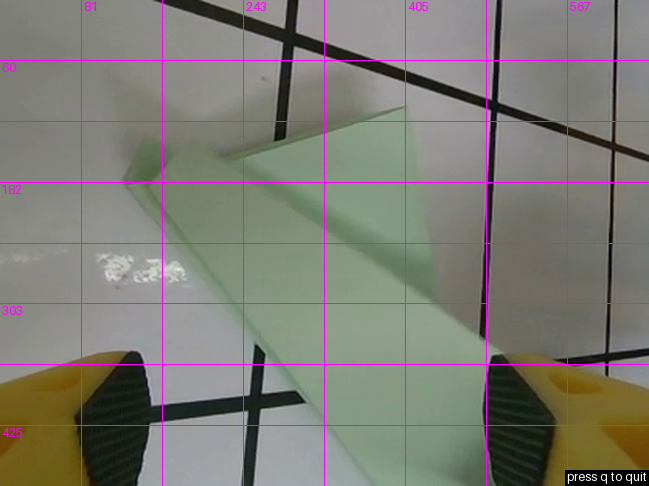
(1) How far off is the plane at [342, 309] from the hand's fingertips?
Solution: 7.8 cm
